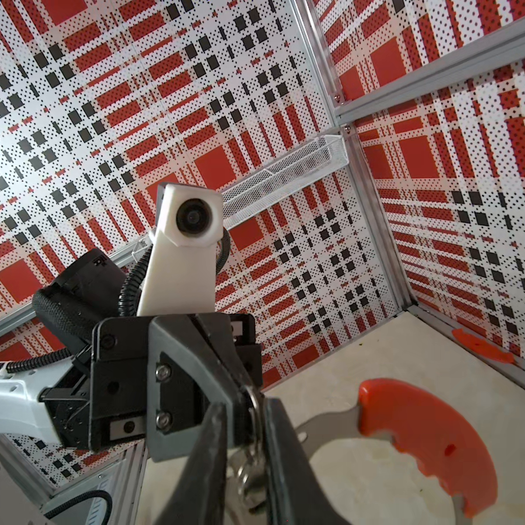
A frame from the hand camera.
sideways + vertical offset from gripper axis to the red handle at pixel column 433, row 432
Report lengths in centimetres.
Right: 8.1 cm, then down: 3.1 cm.

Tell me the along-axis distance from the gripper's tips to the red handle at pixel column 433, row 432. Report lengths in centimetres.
1.7 cm.

